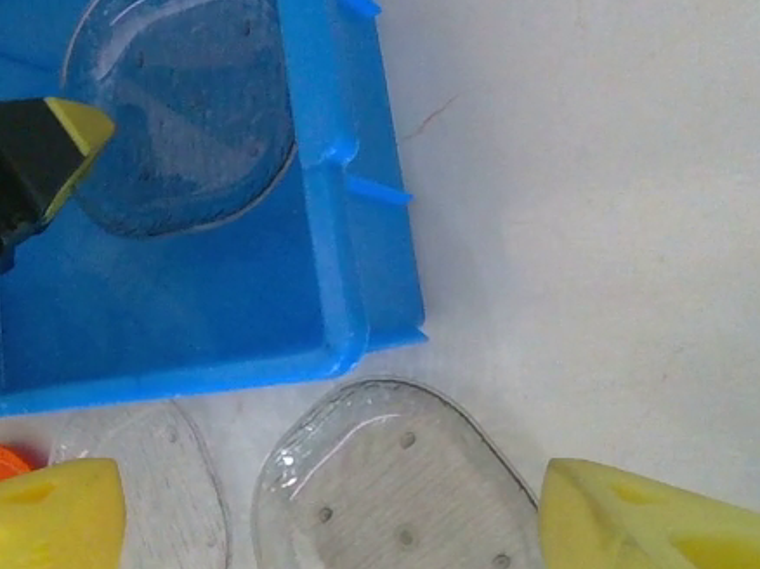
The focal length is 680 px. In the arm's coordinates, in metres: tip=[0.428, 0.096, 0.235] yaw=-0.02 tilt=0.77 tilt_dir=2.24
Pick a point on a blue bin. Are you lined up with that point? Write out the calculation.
Blue bin: pixel (281, 294)
Spot straight below the gripper: (612, 380)
Error right in the image ≈ -0.163 m
Error up in the image ≈ 0.038 m
Image right, in the arm's axes = (cos(yaw), sin(yaw)) = (cos(-0.02), sin(-0.02)) = (1.000, -0.020)
Image up, in the arm's axes = (-sin(yaw), cos(yaw)) = (0.020, 1.000)
Move = error right · image right + error up · image up = -0.163 · (1.000, -0.020) + 0.038 · (0.020, 1.000) = (-0.162, 0.041) m
New position = tip + move = (0.428, 0.096) + (-0.162, 0.041) = (0.266, 0.137) m
Distance to move = √((-0.162)² + 0.041²) = 0.167 m
Lined up (within 0.02 m)? 0.167 ≥ 0.02, so no
